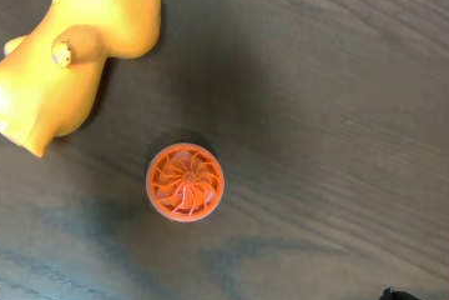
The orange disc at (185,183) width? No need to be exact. 5cm
